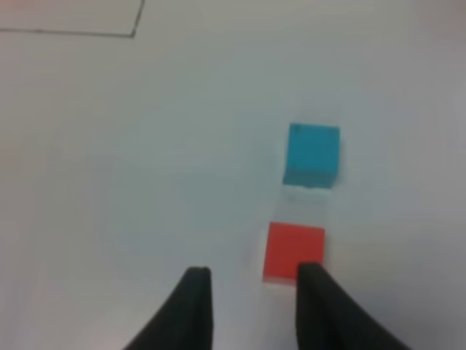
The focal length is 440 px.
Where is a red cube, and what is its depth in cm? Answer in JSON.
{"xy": [293, 250], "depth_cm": 30.8}
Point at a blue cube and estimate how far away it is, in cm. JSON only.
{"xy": [313, 153], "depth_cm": 33.6}
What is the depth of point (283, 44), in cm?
42.7
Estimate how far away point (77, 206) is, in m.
0.36
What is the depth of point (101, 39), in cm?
43.0
